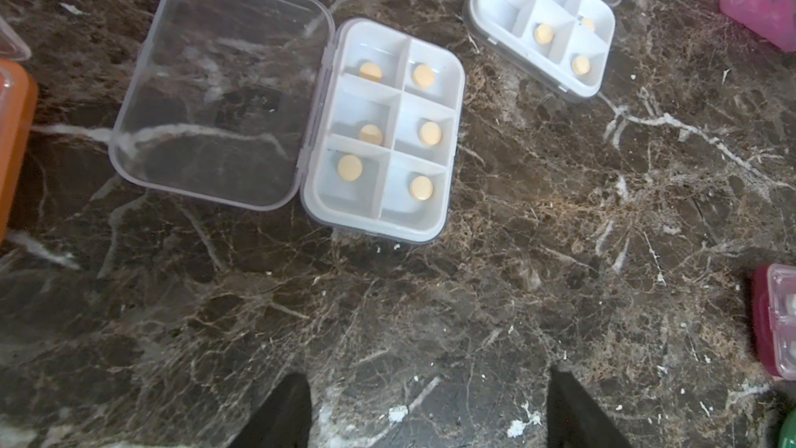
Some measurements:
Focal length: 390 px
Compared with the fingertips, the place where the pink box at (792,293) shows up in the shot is higher.
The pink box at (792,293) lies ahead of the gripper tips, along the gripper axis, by 13.6 centimetres.
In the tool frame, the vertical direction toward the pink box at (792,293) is down.
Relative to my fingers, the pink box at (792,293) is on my right.
